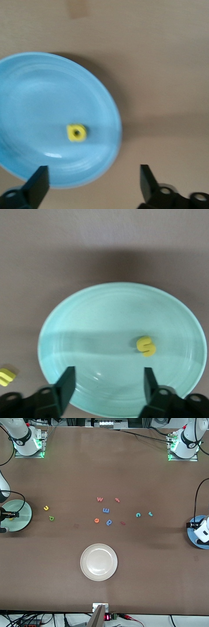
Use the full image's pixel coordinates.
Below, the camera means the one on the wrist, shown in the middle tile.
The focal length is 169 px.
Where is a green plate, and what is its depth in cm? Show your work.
Location: (112, 314)
Opposite edges: (46, 379), (195, 317)
Apparent span = sqrt((195 - 46)**2 + (379 - 317)**2) = 161 px
True span ~ 19.3 cm
Distance = focal length * true span / apparent span = 169 * 19.3 / 161 = 20.3 cm
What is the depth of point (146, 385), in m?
0.137
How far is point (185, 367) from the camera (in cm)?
21.1
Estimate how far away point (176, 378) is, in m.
0.221
